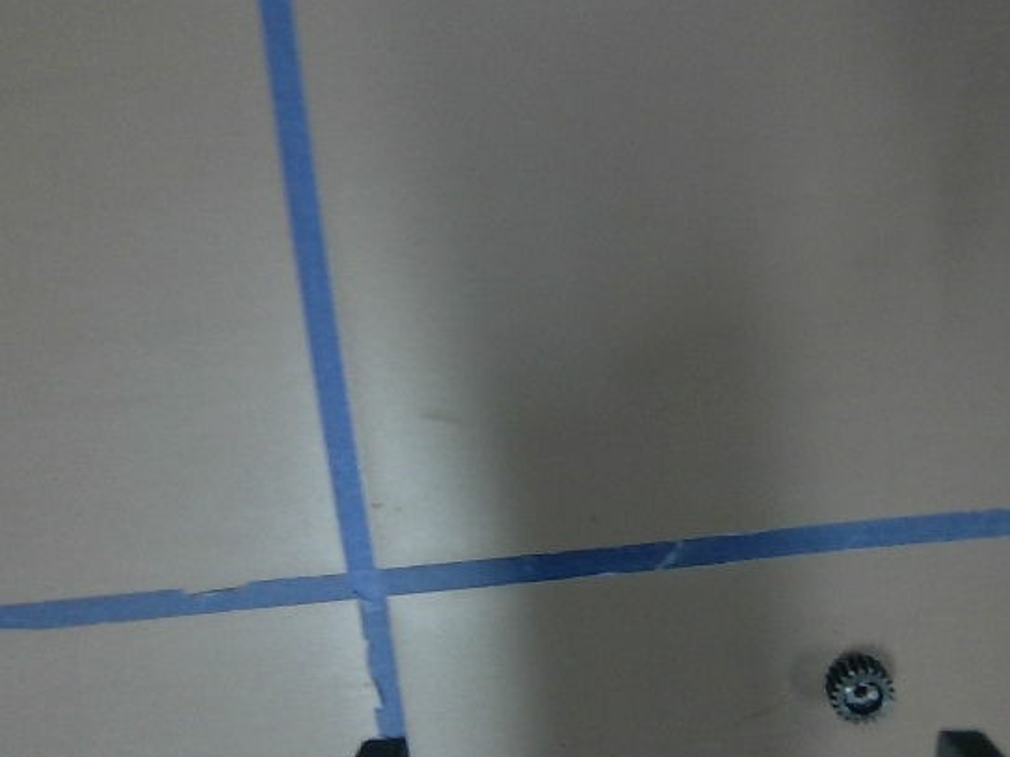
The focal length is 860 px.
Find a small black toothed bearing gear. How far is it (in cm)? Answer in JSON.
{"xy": [862, 694], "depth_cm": 29.5}
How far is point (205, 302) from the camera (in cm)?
27.5
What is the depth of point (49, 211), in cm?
27.0
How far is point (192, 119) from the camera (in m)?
0.26
